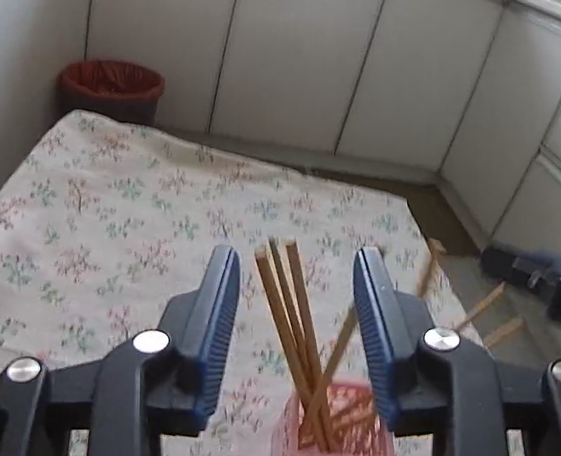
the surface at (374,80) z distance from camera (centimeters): 117.0
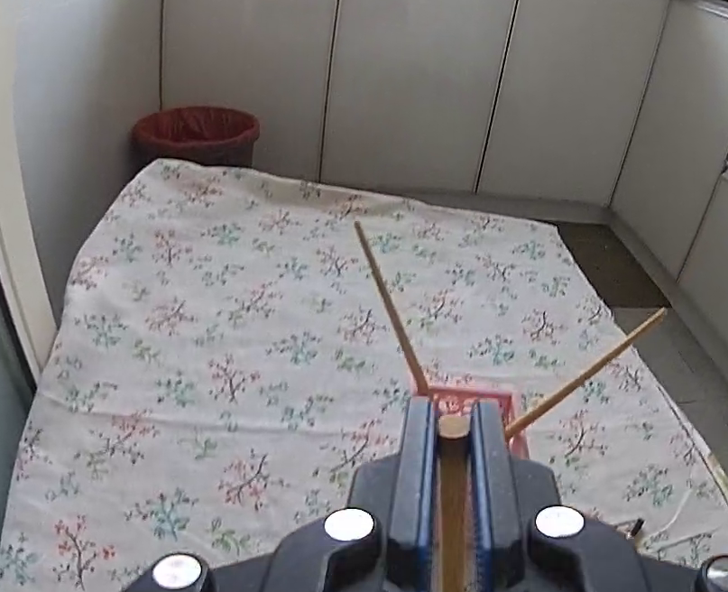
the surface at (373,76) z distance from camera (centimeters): 116.1
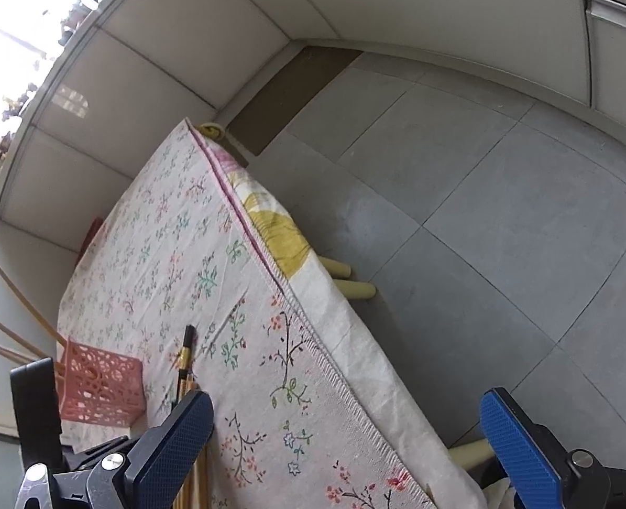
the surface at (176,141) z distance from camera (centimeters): 52.9
